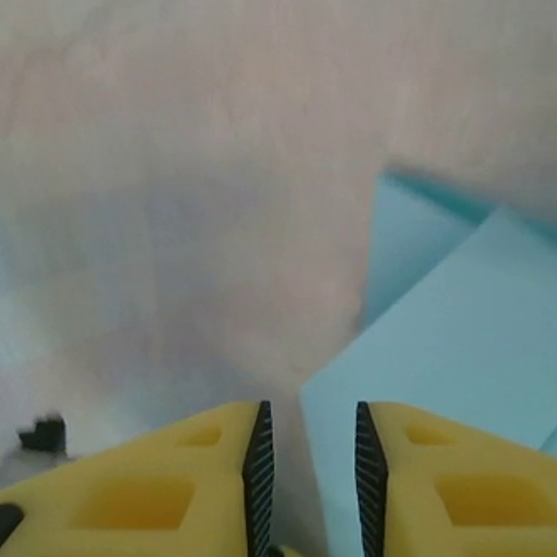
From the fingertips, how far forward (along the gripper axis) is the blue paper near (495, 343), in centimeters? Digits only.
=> 4.7
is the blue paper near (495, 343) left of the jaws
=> nope
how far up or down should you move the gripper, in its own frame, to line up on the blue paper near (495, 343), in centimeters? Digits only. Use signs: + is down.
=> 2.3
